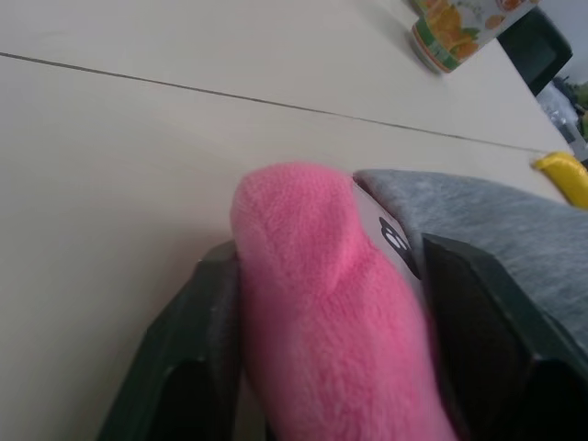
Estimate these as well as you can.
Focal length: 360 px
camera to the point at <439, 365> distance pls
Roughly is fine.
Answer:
roughly 7cm
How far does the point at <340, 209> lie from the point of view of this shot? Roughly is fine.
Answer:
roughly 8cm
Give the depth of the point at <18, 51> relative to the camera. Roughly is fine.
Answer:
roughly 11cm
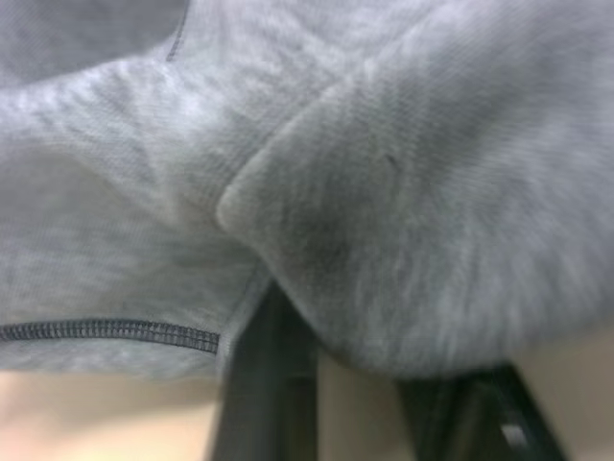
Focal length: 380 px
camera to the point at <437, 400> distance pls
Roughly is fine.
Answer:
roughly 6cm
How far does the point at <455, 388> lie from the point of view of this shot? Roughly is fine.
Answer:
roughly 6cm
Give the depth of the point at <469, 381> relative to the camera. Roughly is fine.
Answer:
roughly 6cm
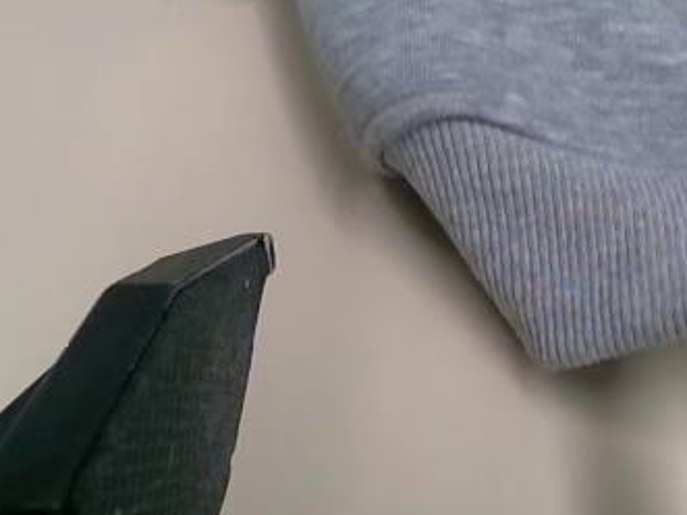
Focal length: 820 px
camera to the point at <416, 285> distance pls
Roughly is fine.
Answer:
roughly 15cm
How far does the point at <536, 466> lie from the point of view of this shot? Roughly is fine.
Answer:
roughly 14cm
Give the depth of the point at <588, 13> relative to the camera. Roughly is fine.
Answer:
roughly 18cm
